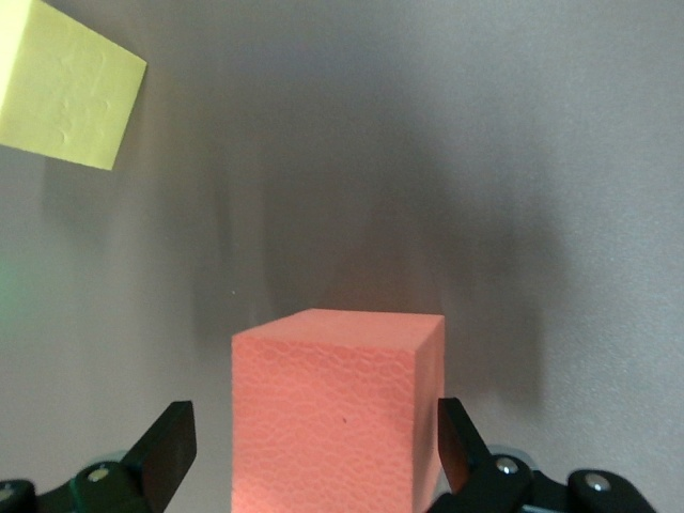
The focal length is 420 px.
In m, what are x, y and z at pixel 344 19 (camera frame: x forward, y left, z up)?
(0.183, 0.000, 0.106)

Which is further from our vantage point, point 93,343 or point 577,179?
point 93,343

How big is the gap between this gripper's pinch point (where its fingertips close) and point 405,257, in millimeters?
71

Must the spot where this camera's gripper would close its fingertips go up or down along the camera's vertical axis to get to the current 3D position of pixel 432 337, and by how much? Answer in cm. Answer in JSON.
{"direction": "up", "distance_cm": 3.3}

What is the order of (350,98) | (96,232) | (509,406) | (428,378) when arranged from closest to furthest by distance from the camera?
(428,378) < (509,406) < (350,98) < (96,232)

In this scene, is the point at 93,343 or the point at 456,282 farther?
the point at 93,343

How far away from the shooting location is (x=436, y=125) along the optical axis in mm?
169

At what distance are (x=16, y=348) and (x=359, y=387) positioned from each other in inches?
10.26

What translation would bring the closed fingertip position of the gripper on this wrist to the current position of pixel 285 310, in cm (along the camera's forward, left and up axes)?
(3.1, 1.7, 3.5)

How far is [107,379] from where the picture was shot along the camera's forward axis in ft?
0.772

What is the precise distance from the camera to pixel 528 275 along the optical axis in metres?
0.157

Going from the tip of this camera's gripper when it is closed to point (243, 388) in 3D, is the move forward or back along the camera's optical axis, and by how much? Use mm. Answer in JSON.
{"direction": "back", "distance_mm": 34}

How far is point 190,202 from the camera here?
0.702 feet

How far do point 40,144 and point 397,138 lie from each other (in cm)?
16.9

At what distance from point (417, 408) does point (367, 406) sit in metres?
0.014

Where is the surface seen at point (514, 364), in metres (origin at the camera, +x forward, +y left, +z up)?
(0.159, -0.066, -0.041)

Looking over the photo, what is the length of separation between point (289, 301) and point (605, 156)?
14.1 centimetres

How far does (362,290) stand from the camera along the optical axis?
0.181m

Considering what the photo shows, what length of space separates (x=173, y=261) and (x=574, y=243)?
18.8 cm

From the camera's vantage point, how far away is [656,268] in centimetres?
14.2

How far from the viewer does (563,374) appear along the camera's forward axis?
6.01 inches

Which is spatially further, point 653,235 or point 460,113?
point 460,113

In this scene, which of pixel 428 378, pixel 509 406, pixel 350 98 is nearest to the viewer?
pixel 428 378

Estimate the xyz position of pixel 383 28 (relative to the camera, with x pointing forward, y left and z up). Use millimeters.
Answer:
(177, -17, 99)

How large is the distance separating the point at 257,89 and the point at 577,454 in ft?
0.677

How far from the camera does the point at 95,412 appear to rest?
238 mm

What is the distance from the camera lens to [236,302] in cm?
20.4
